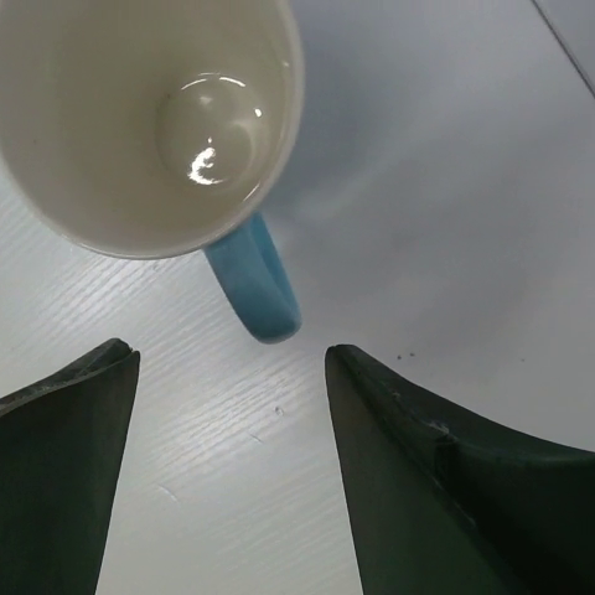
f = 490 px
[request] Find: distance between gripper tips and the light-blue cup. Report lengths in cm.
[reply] 10.4
